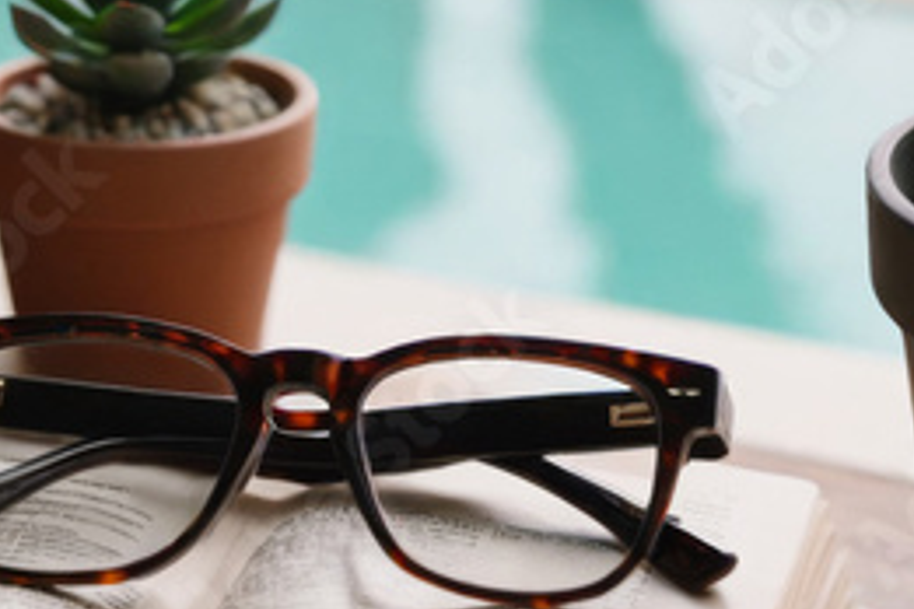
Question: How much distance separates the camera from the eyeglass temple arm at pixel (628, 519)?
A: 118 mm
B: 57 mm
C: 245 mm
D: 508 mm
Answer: D

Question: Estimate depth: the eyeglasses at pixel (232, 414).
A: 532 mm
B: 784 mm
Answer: A

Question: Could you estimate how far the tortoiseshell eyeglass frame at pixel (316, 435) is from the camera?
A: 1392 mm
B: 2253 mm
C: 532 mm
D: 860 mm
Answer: C

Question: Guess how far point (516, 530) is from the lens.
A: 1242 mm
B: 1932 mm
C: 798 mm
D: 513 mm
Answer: D

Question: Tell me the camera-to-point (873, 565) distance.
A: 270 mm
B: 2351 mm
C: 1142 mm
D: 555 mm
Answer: D

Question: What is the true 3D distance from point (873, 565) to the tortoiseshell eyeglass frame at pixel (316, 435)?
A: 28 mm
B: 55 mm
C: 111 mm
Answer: C

